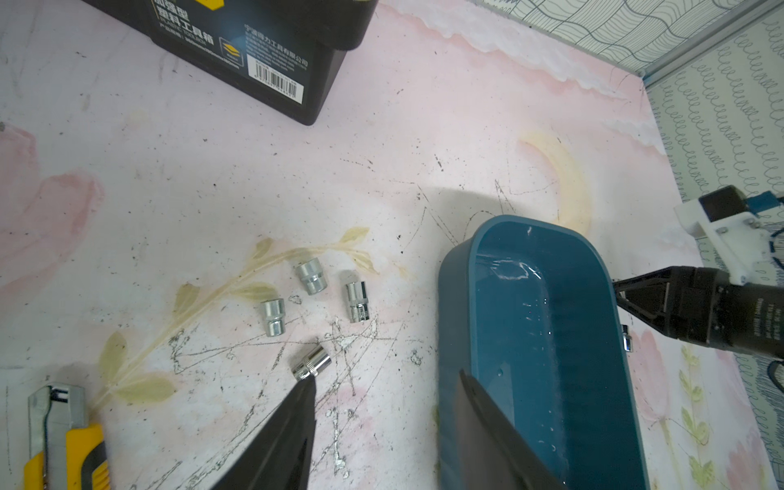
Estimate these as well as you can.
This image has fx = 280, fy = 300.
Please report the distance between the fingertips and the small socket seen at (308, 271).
Around 5.0 inches to the small socket seen at (308, 271).
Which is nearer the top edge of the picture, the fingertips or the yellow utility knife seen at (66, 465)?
The fingertips are closer to the top edge than the yellow utility knife seen at (66, 465).
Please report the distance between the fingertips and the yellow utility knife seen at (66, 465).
Around 6.9 inches to the yellow utility knife seen at (66, 465).
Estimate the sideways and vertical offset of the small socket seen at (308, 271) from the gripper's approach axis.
The sideways and vertical offset from the gripper's axis to the small socket seen at (308, 271) is 2.3 inches left and 1.0 inches down.
